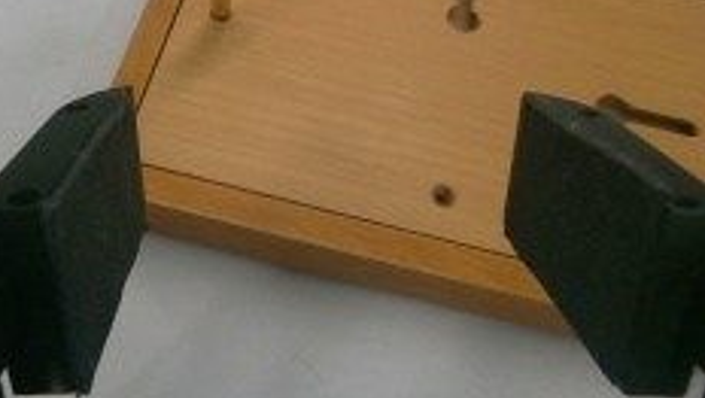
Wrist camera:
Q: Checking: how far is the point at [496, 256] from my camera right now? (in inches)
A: 6.2 inches.
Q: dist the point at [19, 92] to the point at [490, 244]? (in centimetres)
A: 13.3 centimetres.
